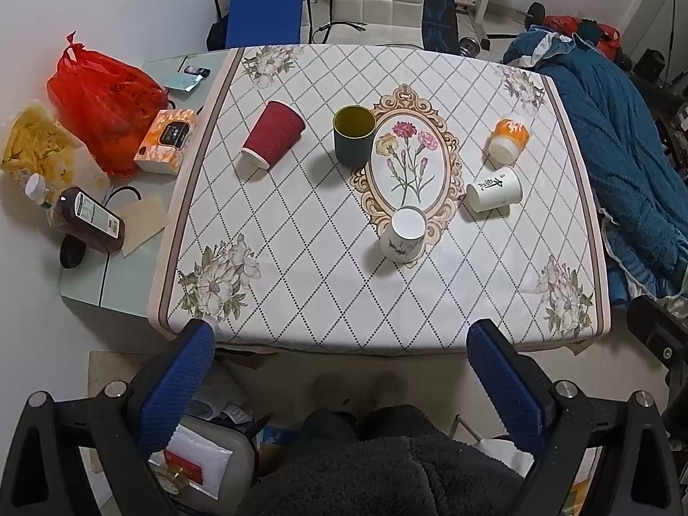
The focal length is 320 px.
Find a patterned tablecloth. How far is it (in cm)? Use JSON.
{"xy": [316, 270], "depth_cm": 52.0}
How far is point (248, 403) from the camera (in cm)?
106.5
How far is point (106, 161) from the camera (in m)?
0.544
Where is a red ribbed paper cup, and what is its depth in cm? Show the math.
Location: (273, 133)
Endpoints: (255, 124), (291, 146)
Apparent size = sqrt((291 - 255)**2 + (146 - 124)**2) = 42 px
Actual size ~ 7.7 cm
Distance = focal length * actual size / apparent size = 320 * 7.7 / 42 = 58.7 cm
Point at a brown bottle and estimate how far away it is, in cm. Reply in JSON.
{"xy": [85, 218], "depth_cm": 42.6}
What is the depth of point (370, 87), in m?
0.663
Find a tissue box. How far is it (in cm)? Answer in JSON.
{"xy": [167, 141], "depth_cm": 56.2}
